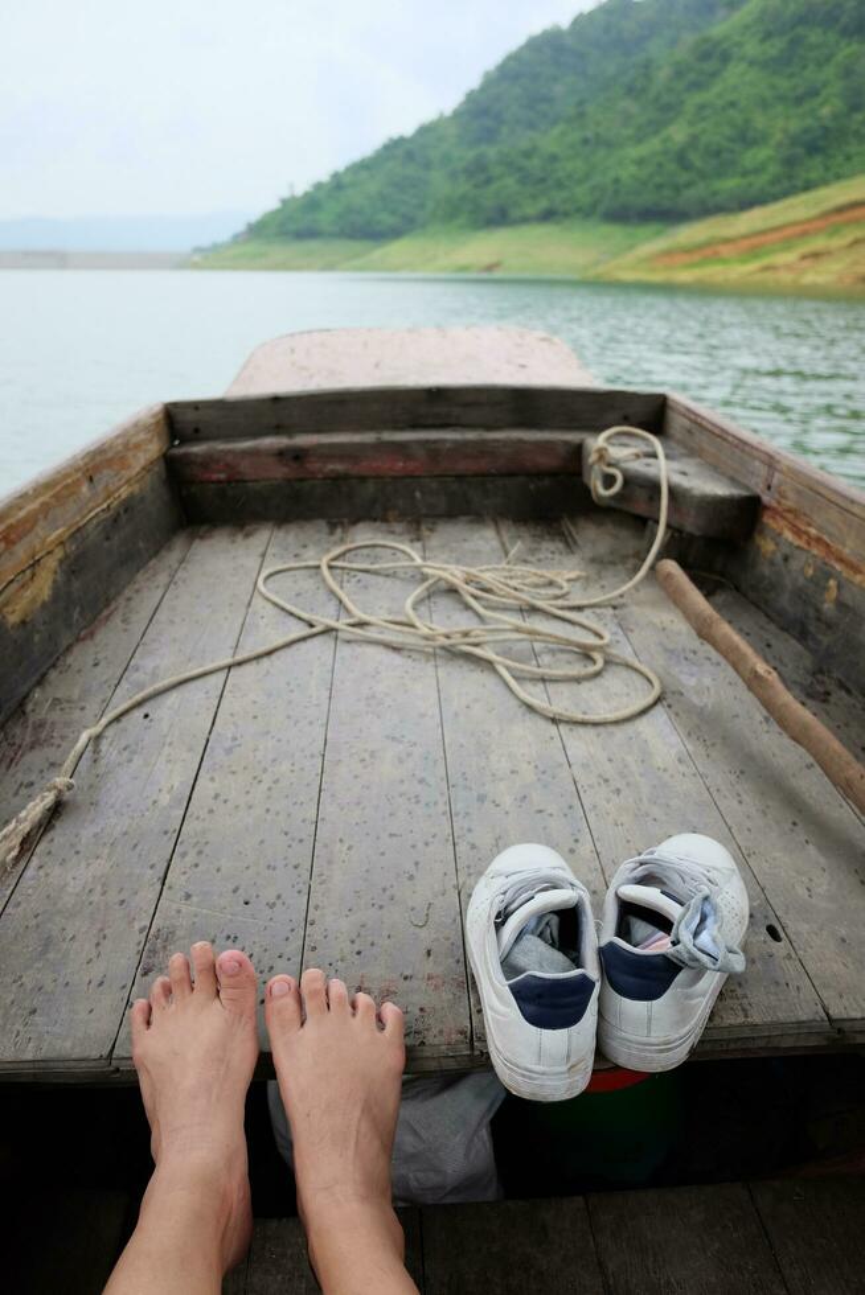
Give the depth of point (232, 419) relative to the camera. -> 169.4 cm.
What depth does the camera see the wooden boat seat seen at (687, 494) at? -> 136.5 cm.
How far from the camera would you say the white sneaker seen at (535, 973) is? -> 62.1 cm.
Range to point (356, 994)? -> 72.3 cm.
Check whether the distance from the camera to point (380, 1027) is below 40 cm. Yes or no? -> No.
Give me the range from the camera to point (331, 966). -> 74.7 cm.
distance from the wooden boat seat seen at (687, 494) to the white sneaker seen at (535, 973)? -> 95.7 cm.
